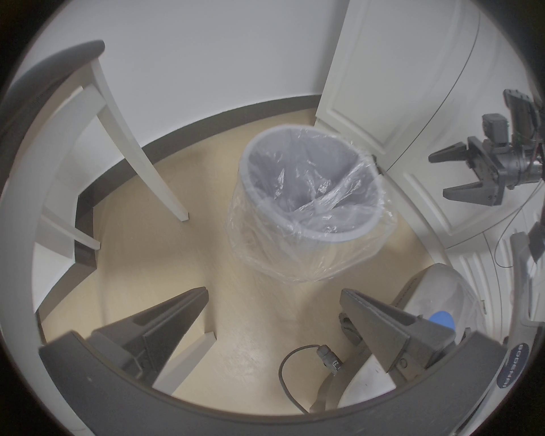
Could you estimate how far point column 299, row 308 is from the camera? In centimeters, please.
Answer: 33.0 cm
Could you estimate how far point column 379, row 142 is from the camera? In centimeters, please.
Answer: 42.1 cm
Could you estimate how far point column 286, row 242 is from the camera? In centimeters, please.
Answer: 17.9 cm
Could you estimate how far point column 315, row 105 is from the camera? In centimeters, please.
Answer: 78.3 cm
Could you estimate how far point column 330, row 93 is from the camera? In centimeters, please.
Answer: 45.2 cm
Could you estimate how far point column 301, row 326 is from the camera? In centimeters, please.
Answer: 31.1 cm
